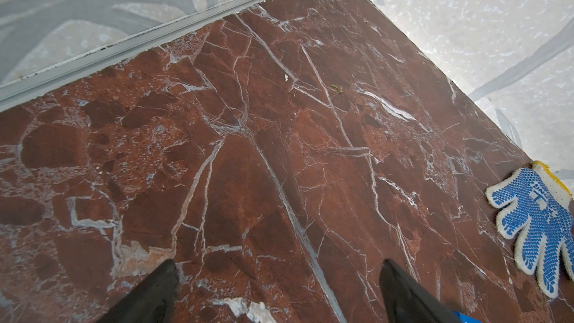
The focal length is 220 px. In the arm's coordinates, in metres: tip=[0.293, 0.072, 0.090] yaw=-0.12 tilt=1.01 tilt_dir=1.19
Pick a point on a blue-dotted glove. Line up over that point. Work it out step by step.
Blue-dotted glove: at (534, 213)
Spot straight below the gripper: (233, 273)
Error right in the picture ≈ 0.430 m
Error up in the picture ≈ 0.066 m
Picture right, in the arm's axes = (cos(yaw), sin(yaw)) = (cos(-0.12), sin(-0.12)) = (0.993, -0.120)
Picture up, in the arm's axes = (-sin(yaw), cos(yaw)) = (0.120, 0.993)
Move = error right * picture right + error up * picture up = 0.430 * (0.993, -0.120) + 0.066 * (0.120, 0.993) = (0.435, 0.014) m
Goal = tip + move = (0.293, 0.072) + (0.435, 0.014) = (0.728, 0.086) m
Length of the move = sqrt(0.435^2 + 0.014^2) = 0.435 m
Lined up before the move (within 0.02 m)? 0.435 >= 0.02, so no
